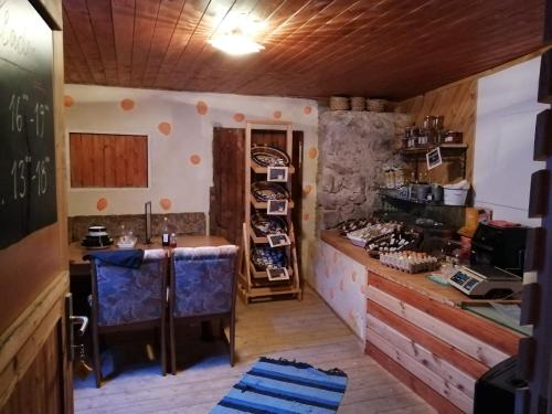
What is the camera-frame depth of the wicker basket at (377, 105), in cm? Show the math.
Opposite edges: (366, 104), (385, 104)
Physical size across the line of sight ~ 21.7 cm
Apparent size = 385 - 366 = 19 px
Focal length ~ 400 px
Distance from the camera = focal length * physical size / apparent size = 400 * 21.7 / 19 = 456.8 cm
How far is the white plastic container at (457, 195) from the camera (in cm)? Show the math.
Opposite edges: (443, 196), (467, 196)
Physical size across the line of sight ~ 20.1 cm
Apparent size = 467 - 443 = 24 px
Distance from the camera = focal length * physical size / apparent size = 400 * 20.1 / 24 = 335.0 cm
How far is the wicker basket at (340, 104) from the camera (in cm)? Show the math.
Opposite edges: (328, 103), (349, 103)
Physical size across the line of sight ~ 22.6 cm
Apparent size = 349 - 328 = 21 px
Distance from the camera = focal length * physical size / apparent size = 400 * 22.6 / 21 = 430.5 cm
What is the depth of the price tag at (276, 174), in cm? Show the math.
Opposite edges: (266, 174), (288, 174)
Physical size across the line of sight ~ 22.3 cm
Apparent size = 288 - 266 = 22 px
Distance from the camera = focal length * physical size / apparent size = 400 * 22.3 / 22 = 405.5 cm
